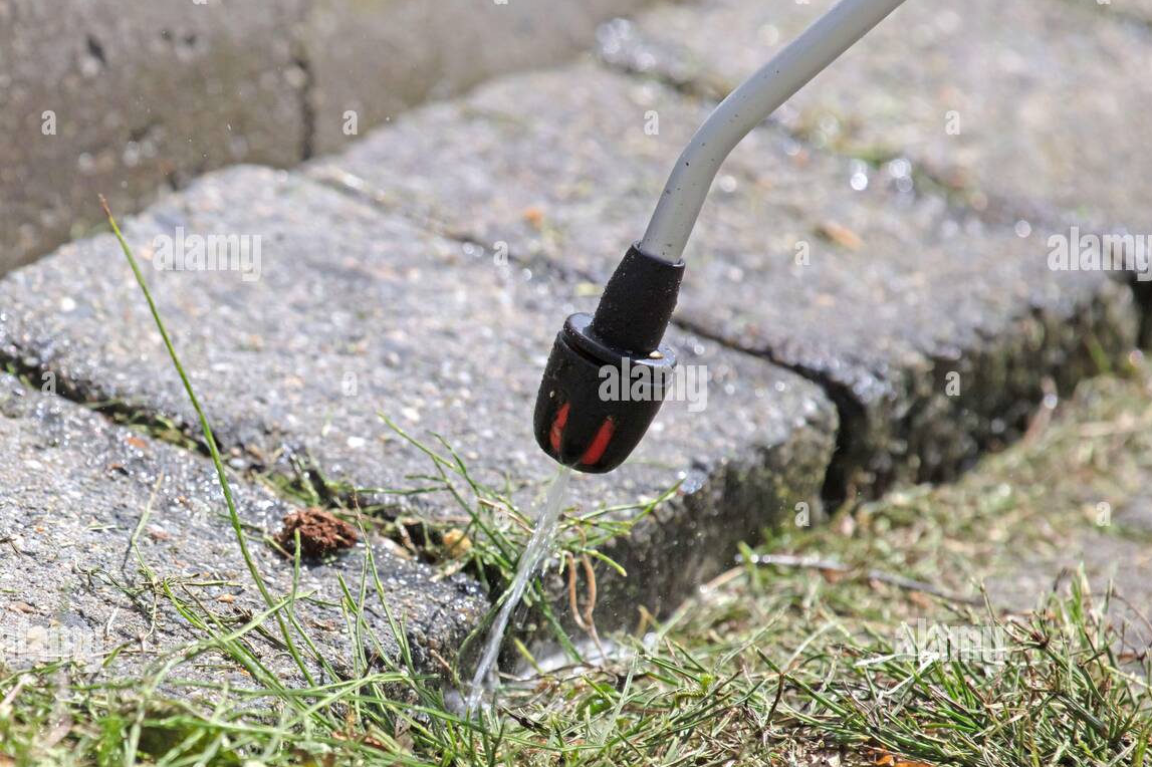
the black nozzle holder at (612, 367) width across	1.1 inches
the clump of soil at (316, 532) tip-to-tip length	0.8 inches
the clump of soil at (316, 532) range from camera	24.2 inches
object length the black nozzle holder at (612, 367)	2.1 inches
